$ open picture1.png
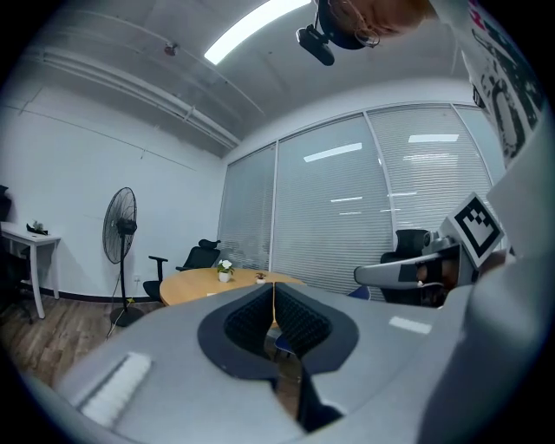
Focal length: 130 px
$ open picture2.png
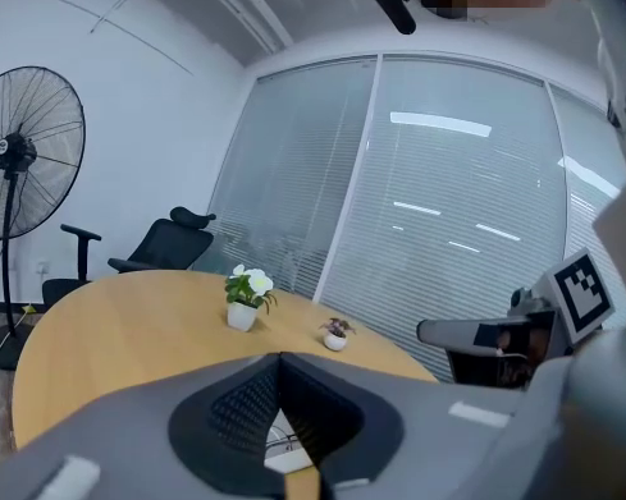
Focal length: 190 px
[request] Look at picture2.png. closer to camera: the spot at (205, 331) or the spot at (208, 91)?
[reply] the spot at (205, 331)
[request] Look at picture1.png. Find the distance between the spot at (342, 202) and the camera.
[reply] around 1.07m
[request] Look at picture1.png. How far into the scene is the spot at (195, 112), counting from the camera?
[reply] around 1.41m
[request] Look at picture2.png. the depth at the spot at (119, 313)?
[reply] around 0.26m
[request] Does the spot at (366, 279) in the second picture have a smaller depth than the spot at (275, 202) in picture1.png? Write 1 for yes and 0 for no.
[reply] 1
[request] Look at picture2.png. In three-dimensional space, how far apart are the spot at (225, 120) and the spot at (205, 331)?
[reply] around 1.77m
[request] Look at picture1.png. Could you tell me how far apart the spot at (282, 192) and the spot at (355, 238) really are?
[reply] around 0.89m
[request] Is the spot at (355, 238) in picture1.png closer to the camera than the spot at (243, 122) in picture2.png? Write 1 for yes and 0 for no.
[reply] 1
